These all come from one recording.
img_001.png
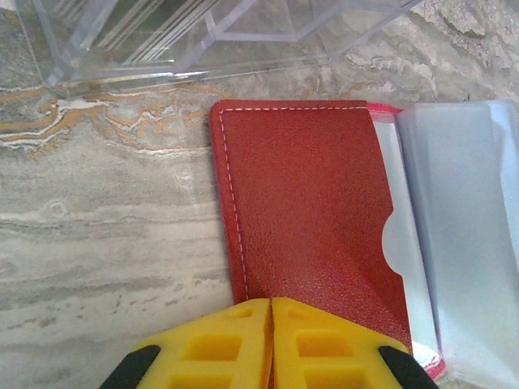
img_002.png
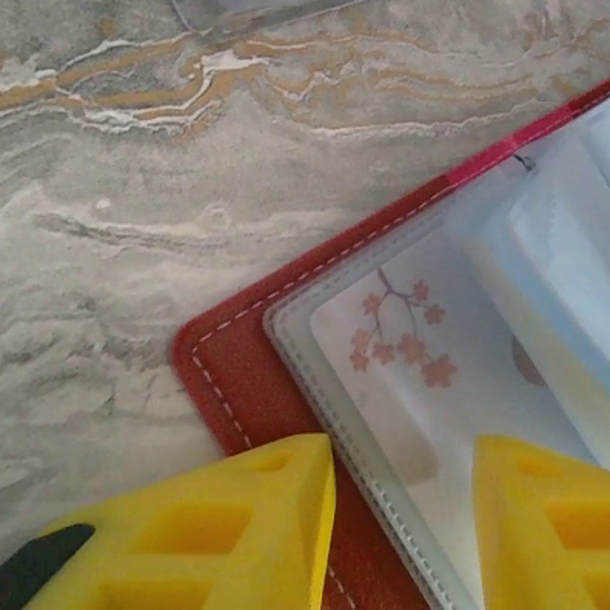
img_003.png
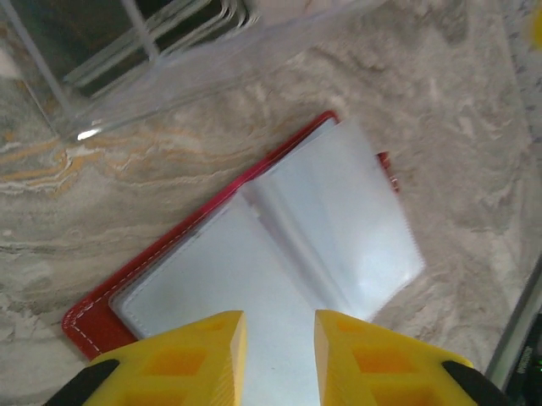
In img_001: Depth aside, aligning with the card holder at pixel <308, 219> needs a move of 0.01 metres to the right and 0.02 metres up.
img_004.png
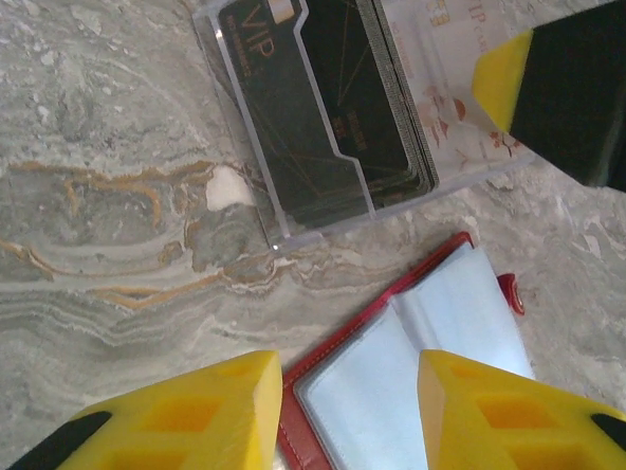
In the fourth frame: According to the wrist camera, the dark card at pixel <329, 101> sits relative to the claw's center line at 0.04 metres up.
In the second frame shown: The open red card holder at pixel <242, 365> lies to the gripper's left.
